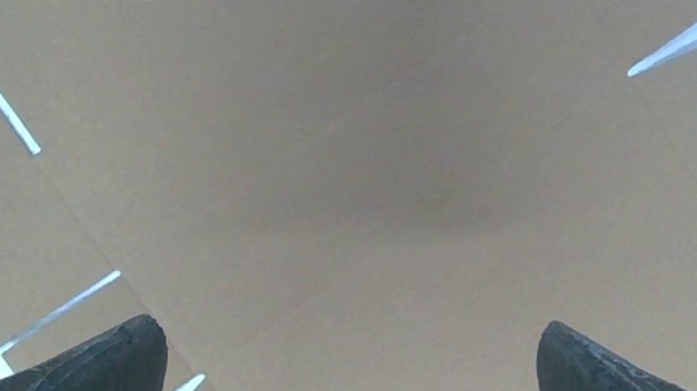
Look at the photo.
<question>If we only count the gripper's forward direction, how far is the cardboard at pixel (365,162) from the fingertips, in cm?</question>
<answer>14.4 centimetres</answer>
